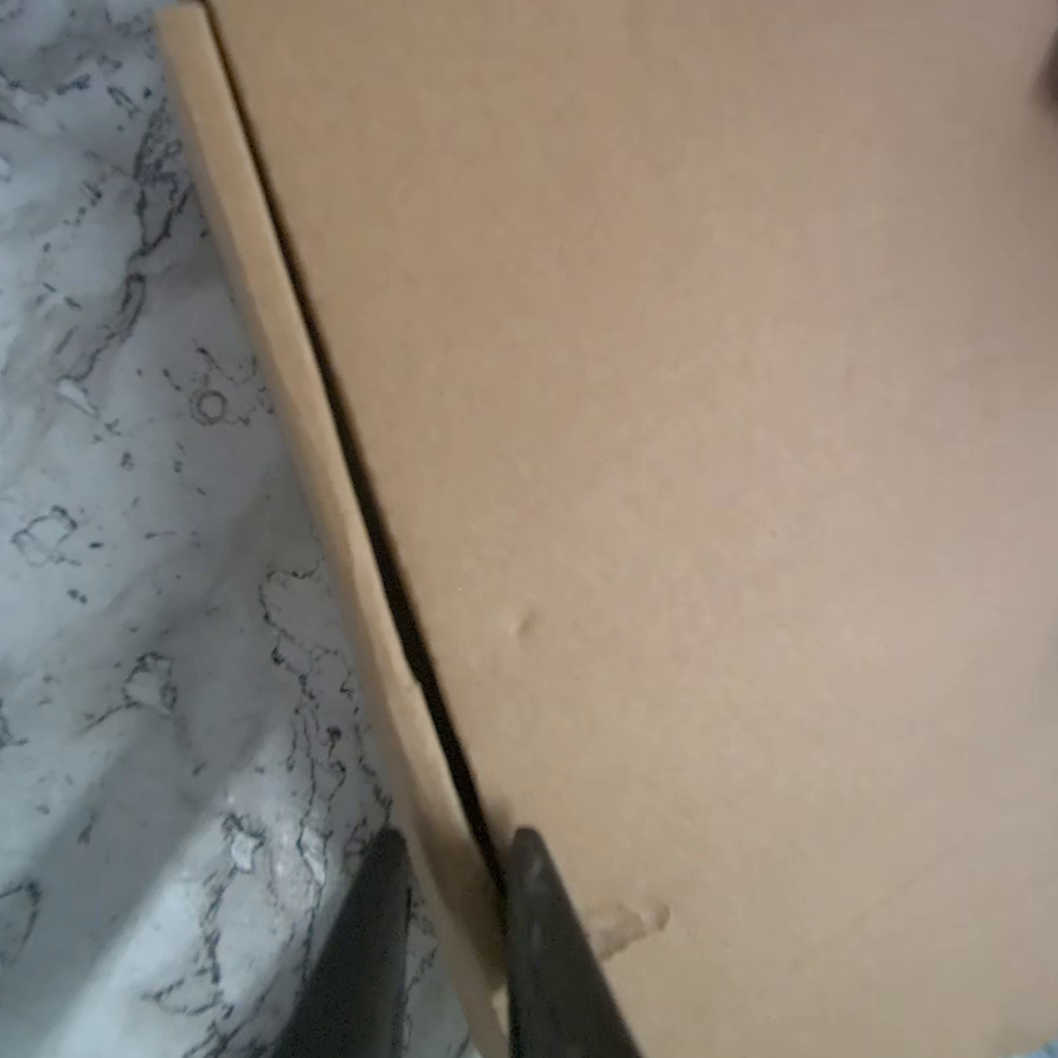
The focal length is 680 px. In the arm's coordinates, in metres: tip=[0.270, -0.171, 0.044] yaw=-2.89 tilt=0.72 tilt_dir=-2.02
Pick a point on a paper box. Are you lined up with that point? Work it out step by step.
Paper box: pixel (762, 450)
Spot straight below the gripper: (442, 876)
Error right in the image: about 0.048 m
Error up in the image: about 0.056 m
Image right, in the arm's axes = (cos(yaw), sin(yaw)) = (cos(-2.89), sin(-2.89)) = (-0.969, -0.249)
Image up, in the arm's axes = (-sin(yaw), cos(yaw)) = (0.249, -0.969)
Move = error right * image right + error up * image up = 0.048 * (-0.969, -0.249) + 0.056 * (0.249, -0.969) = (-0.033, -0.066) m
New position = tip + move = (0.270, -0.171) + (-0.033, -0.066) = (0.237, -0.237) m
Distance to move = sqrt((-0.033)^2 + (-0.066)^2) = 0.074 m
Lined up (within 0.02 m)? 0.074 >= 0.02, so no
